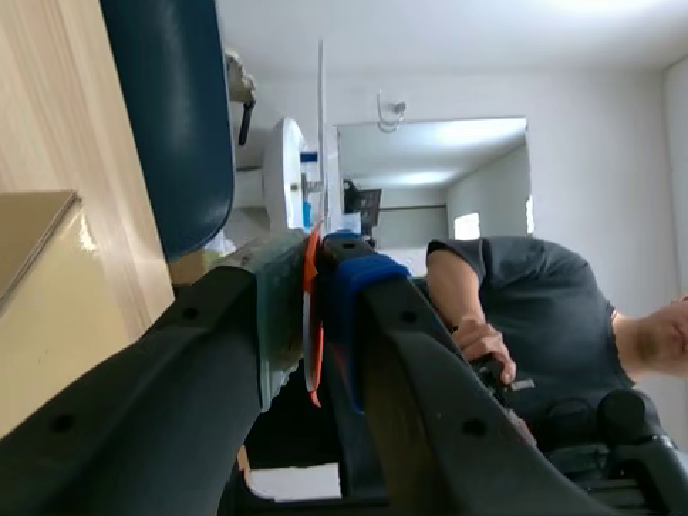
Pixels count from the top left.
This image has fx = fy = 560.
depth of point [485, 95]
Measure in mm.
2545 millimeters.
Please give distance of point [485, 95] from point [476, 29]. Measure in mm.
499 millimeters.
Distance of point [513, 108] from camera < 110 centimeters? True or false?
False.
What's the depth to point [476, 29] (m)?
2.085 meters.
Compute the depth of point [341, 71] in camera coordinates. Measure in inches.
98.2 inches.
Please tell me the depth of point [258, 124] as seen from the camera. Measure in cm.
257.9 centimeters.
